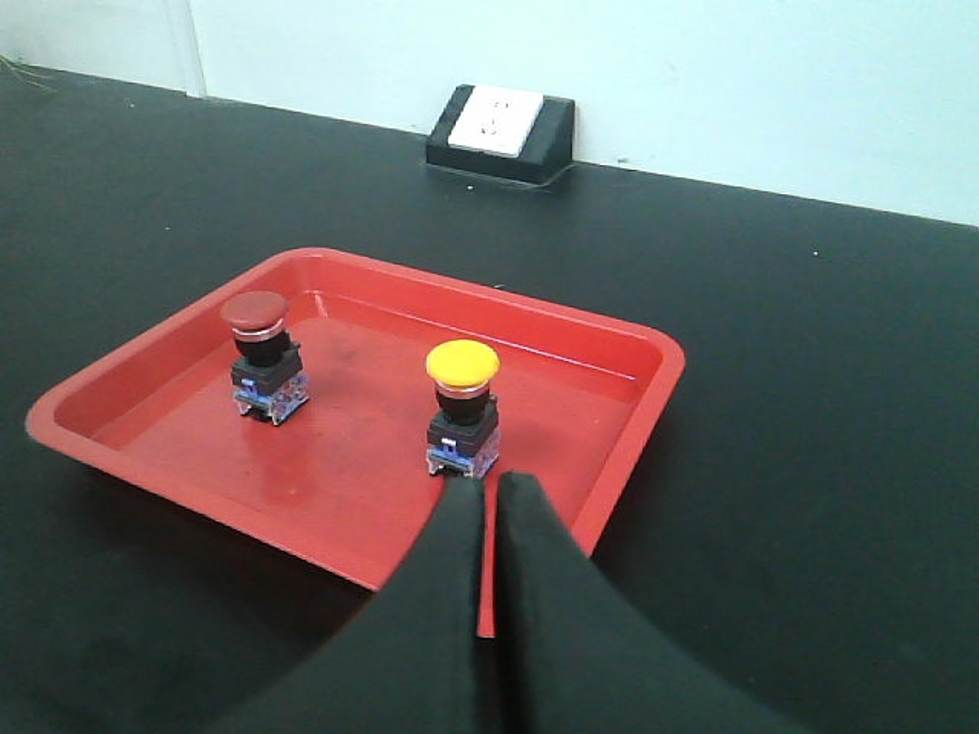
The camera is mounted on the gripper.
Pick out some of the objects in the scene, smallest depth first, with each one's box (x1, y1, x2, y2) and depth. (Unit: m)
1. yellow push button: [425, 339, 500, 388], 0.400 m
2. red plastic tray: [28, 249, 684, 635], 0.428 m
3. red push button: [220, 291, 288, 332], 0.443 m

